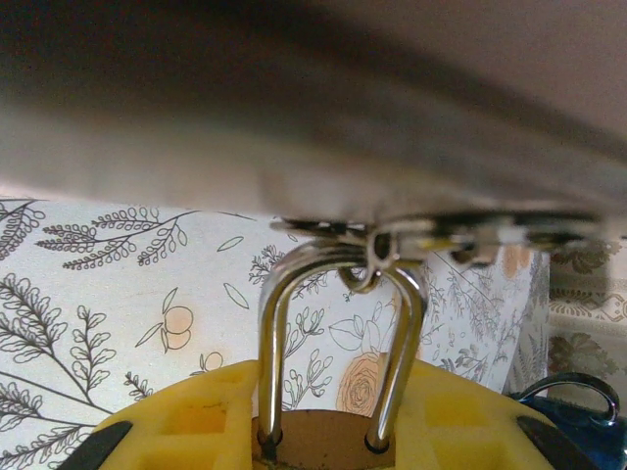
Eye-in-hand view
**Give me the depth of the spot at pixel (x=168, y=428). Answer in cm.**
6 cm.

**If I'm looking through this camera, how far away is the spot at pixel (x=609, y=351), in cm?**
44 cm.

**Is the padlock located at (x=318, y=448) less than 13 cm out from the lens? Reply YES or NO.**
YES.

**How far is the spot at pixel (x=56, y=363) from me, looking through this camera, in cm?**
10 cm.

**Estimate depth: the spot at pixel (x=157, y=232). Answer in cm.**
11 cm.

